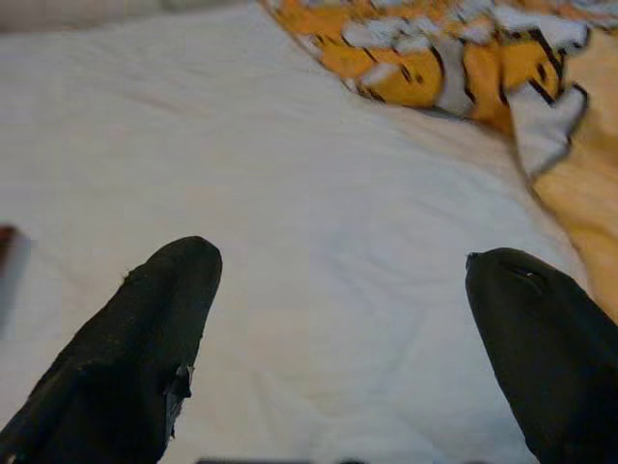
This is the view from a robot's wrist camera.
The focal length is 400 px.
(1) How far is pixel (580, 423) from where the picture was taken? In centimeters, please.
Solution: Approx. 6.3 centimeters
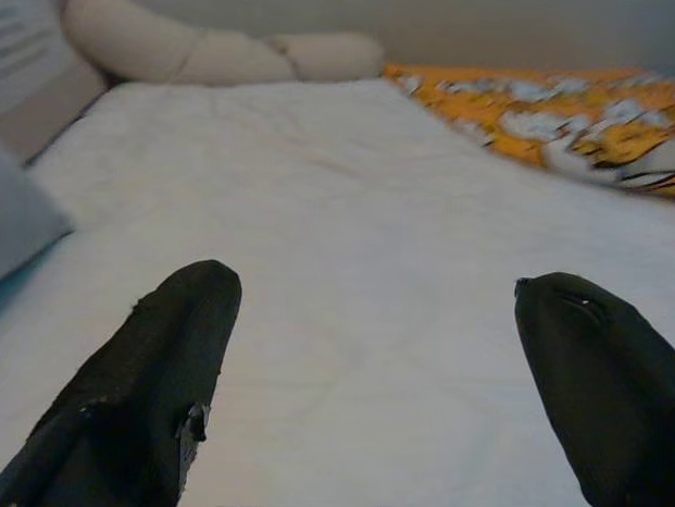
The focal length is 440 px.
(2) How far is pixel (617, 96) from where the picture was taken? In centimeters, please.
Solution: Approx. 108.8 centimeters
